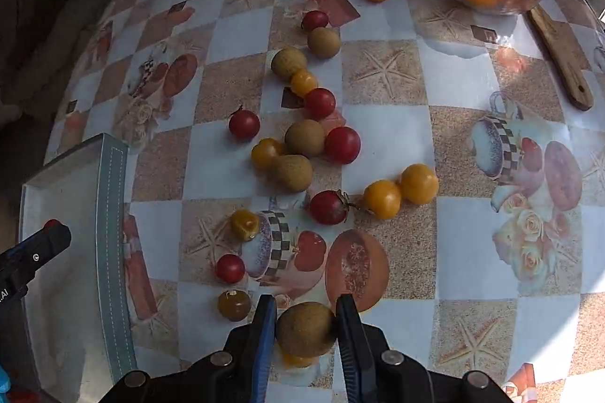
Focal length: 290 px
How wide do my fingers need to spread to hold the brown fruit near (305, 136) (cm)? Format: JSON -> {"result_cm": 2.6}
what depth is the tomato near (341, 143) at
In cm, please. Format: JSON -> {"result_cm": 16.9}
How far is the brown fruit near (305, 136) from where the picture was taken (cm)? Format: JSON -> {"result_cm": 17.2}
